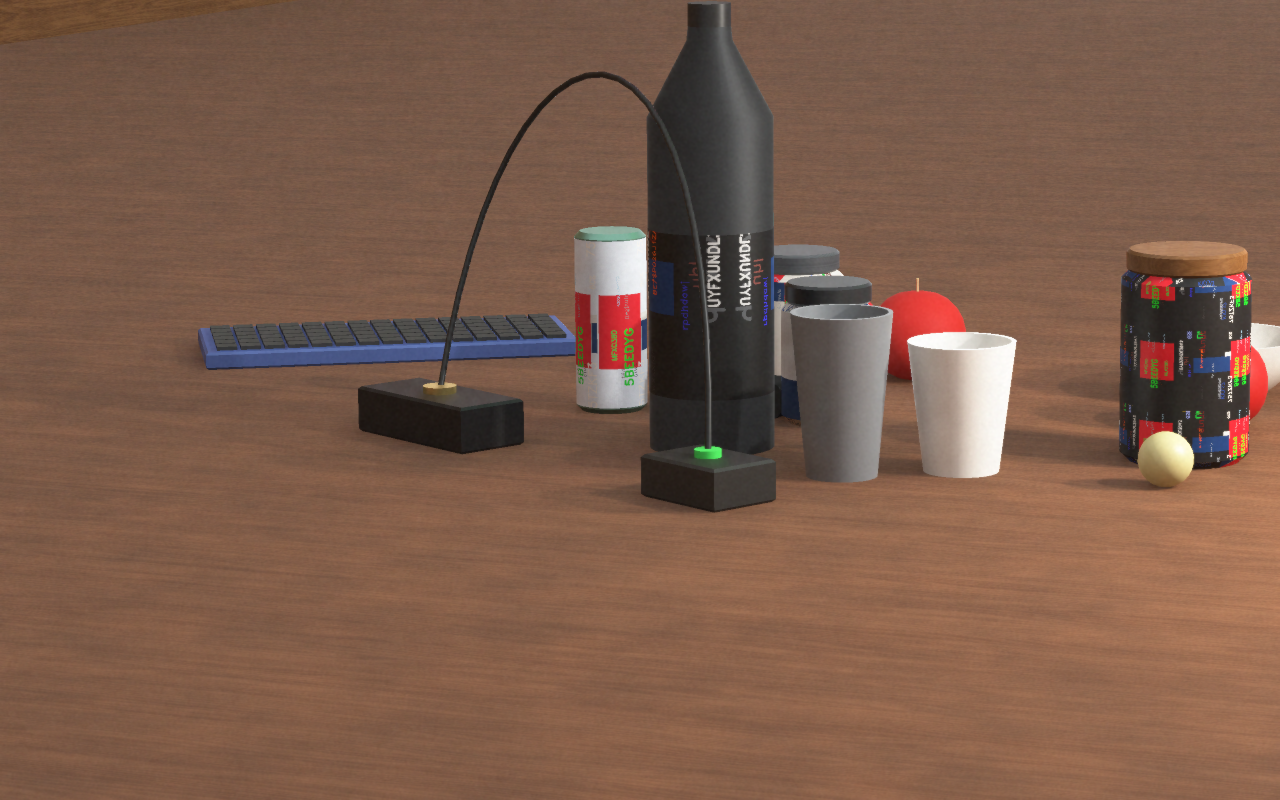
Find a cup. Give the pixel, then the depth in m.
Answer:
(841, 387), 2.397 m

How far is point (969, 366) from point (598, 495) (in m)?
0.26

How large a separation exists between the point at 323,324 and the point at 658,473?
71.6cm

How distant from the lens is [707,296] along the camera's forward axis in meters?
2.48

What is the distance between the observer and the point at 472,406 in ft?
8.28

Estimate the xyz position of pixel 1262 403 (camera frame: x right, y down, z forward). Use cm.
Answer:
(44.2, 0.2, 256.8)

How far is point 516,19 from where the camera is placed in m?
6.54

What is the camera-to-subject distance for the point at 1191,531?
7.396 ft

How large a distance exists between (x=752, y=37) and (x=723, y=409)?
363.8cm

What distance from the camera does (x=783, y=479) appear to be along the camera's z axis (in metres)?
2.43

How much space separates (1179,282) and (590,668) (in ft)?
2.16

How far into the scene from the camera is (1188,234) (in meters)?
3.61

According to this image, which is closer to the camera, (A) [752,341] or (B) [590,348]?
(A) [752,341]

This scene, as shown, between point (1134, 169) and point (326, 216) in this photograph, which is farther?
point (1134, 169)

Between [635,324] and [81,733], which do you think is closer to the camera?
[81,733]

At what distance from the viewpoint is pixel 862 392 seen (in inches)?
94.51

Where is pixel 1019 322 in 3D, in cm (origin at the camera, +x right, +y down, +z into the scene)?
(32.3, -6.6, 307.2)

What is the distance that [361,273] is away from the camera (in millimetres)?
3399
